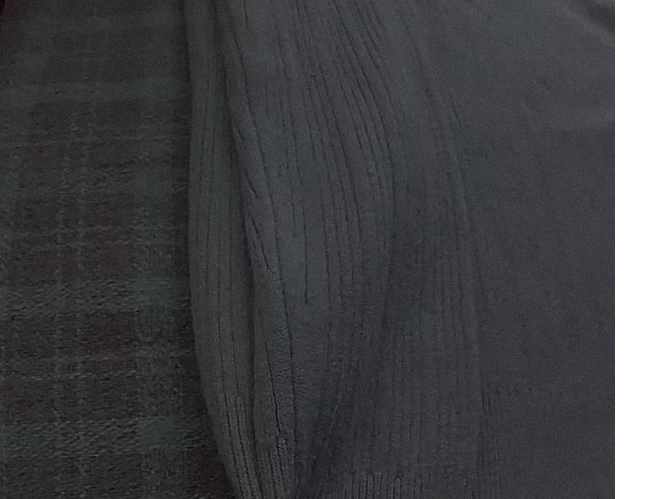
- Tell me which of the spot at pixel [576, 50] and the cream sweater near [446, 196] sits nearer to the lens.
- The cream sweater near [446, 196]
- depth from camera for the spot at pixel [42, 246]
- 18.0 cm
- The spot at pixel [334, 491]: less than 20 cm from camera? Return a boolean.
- True
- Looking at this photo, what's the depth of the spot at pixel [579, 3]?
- 33.9 cm
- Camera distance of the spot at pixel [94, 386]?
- 16.3 cm
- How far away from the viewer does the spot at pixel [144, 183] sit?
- 20.2 cm
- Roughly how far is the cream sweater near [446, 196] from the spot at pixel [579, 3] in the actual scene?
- 28.3 cm
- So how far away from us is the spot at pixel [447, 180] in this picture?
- 19.9 cm
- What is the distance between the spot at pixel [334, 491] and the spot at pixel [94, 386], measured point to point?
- 8.9 cm
